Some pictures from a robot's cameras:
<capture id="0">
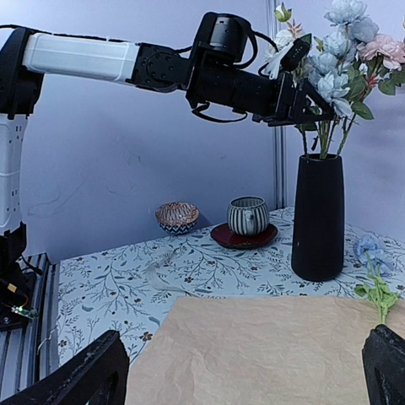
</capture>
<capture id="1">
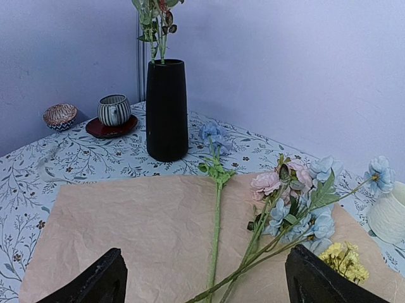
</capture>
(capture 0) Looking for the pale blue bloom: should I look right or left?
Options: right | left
right
